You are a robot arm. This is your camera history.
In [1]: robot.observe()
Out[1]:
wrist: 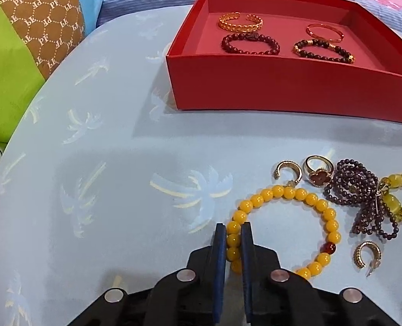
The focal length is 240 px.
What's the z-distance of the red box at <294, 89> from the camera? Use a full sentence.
The photo places the red box at <294, 89> at a depth of 0.152 m.
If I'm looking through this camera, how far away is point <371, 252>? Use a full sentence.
The estimated depth of point <371, 252> from the camera is 0.107 m.
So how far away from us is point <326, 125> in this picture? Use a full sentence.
From the lens, point <326, 125> is about 0.164 m away.
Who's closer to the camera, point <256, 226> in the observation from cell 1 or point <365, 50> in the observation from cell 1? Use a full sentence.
The nearer to the camera, of point <256, 226> in the observation from cell 1 and point <365, 50> in the observation from cell 1, is point <256, 226> in the observation from cell 1.
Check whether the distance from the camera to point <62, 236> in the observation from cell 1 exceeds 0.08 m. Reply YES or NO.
YES.
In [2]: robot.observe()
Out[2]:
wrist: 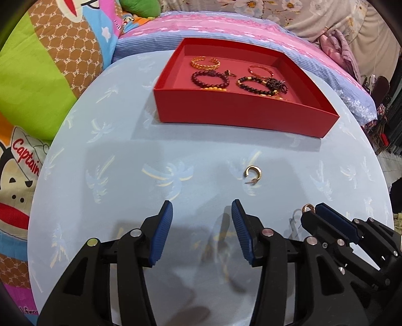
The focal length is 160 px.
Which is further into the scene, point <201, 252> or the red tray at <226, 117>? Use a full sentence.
Of point <201, 252> and the red tray at <226, 117>, the more remote from the camera is the red tray at <226, 117>.
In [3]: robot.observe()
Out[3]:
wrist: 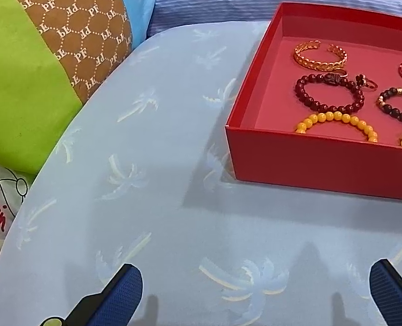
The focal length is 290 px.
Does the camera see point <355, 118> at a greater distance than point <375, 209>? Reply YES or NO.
YES.
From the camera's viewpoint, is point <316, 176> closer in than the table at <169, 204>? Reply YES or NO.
YES.
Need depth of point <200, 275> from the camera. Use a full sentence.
Point <200, 275> lies at roughly 0.160 m from the camera.
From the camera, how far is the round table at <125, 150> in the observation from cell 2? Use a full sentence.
Looking through the camera, the round table at <125, 150> in the observation from cell 2 is about 0.162 m away.
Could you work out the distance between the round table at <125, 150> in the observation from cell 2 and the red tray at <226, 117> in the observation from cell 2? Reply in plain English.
Straight-line distance, the round table at <125, 150> in the observation from cell 2 to the red tray at <226, 117> in the observation from cell 2: 0.121 m.
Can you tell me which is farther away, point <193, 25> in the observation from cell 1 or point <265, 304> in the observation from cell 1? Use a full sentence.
Out of point <193, 25> in the observation from cell 1 and point <265, 304> in the observation from cell 1, the one further from the camera is point <193, 25> in the observation from cell 1.
